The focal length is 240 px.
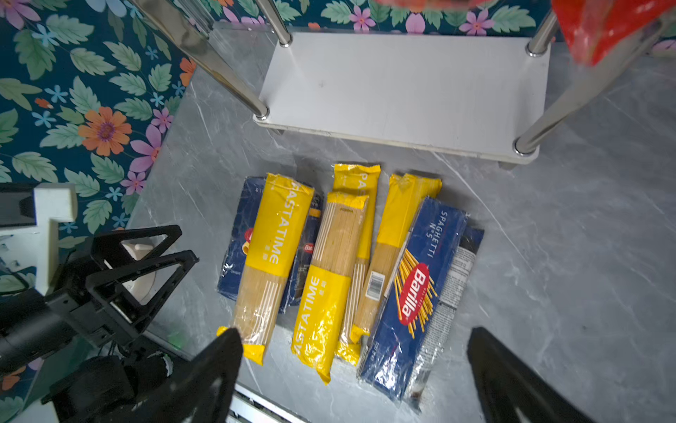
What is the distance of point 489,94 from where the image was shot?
0.380 metres

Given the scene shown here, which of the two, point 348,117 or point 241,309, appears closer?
point 241,309

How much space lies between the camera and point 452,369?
365 mm

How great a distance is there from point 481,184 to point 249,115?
0.521 meters

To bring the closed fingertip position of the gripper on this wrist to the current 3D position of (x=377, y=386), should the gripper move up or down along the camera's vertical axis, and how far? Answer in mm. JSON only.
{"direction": "down", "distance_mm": 180}

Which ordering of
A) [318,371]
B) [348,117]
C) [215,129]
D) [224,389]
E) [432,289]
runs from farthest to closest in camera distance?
[215,129] → [348,117] → [318,371] → [432,289] → [224,389]

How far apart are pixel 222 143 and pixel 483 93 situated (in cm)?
55.3

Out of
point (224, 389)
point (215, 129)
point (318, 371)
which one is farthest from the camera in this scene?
point (215, 129)

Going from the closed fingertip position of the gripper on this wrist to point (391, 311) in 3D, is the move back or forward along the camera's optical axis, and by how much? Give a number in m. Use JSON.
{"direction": "forward", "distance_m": 0.240}

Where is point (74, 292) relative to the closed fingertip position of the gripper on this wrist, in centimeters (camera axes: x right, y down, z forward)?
(-24.6, 2.2, 11.4)

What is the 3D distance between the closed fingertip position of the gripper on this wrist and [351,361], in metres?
0.343

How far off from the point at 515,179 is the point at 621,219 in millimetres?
153

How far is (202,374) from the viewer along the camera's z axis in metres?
0.073

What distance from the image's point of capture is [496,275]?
0.380 meters

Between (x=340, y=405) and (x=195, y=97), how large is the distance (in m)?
0.728

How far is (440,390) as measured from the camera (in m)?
0.363

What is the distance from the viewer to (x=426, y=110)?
1.303ft

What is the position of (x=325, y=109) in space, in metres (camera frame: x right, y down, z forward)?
(-0.052, -0.165, 0.441)

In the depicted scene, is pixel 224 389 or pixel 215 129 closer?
pixel 224 389

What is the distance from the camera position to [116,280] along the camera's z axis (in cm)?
21.1

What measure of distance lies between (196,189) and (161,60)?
1.191 feet

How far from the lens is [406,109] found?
40.6 centimetres

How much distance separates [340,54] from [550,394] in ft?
1.695

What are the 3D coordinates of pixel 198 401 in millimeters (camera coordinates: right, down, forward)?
(-49, 58, 74)

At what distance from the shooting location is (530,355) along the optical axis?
0.348m

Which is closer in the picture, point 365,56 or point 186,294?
point 365,56

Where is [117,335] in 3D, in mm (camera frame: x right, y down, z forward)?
(-217, 112, 216)
